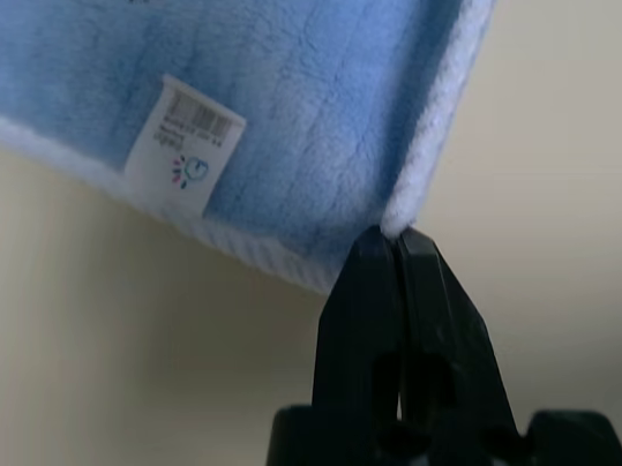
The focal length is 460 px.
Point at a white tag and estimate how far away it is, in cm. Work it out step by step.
Position in the image: (186, 147)
Edges: (154, 204), (207, 97)
Span in pixels = √((207 − 154)² + (204 − 97)²) = 119 px
Real span ≈ 3.0 cm
Distance from the camera = focal length × real span / span in pixels = 460 × 3.0 / 119 = 11.6 cm
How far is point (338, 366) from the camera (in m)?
0.071
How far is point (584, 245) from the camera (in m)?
0.151
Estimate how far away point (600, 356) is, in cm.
16.0
